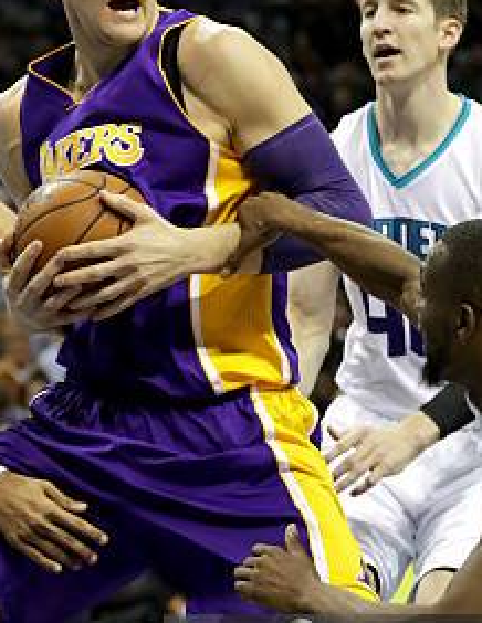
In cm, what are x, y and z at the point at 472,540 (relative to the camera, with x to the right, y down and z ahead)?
(53, 52, 548)

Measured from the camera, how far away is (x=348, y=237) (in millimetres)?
4768

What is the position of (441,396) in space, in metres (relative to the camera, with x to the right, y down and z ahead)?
(0.44, 0.19, 5.32)

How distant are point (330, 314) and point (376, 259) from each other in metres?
1.29

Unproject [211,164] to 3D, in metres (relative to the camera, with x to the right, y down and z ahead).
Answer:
(-0.06, -0.29, 4.86)

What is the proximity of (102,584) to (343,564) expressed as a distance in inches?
18.8

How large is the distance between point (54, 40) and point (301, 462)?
48.4ft

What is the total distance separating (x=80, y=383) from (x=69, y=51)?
30.6 inches

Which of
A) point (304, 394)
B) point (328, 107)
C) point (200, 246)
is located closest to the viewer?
point (200, 246)

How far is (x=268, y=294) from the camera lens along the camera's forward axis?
495 centimetres

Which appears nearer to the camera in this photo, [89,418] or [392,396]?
[89,418]

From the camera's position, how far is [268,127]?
4.81 m

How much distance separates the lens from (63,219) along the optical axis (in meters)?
4.60

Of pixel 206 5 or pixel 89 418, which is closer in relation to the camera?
pixel 89 418

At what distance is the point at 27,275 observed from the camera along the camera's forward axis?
462 cm

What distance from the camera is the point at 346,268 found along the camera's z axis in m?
4.82

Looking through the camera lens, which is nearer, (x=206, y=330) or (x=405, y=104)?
(x=206, y=330)

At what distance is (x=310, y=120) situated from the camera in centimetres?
485

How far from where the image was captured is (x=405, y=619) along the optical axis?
4.17m

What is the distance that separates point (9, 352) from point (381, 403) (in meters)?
7.29

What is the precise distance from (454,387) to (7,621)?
4.00ft

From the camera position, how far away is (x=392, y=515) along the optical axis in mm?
5669

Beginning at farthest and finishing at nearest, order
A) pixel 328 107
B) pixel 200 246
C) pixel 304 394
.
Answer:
pixel 328 107, pixel 304 394, pixel 200 246
